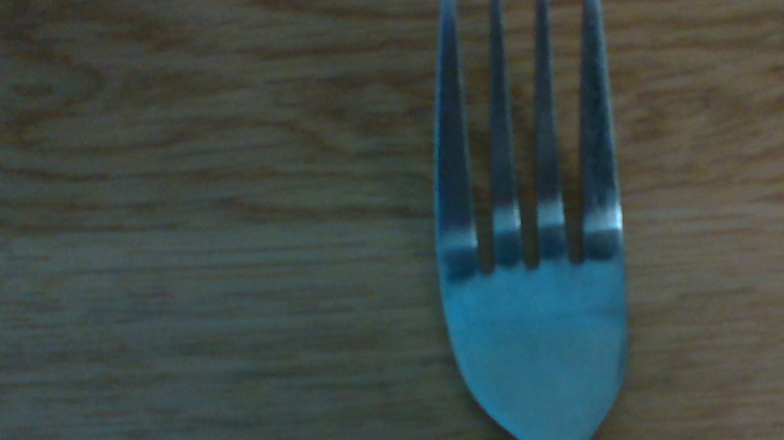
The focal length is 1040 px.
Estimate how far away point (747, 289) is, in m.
0.154
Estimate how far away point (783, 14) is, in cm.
16.0
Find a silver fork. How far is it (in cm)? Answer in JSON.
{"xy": [537, 332], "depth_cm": 14.8}
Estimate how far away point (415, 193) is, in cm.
15.4
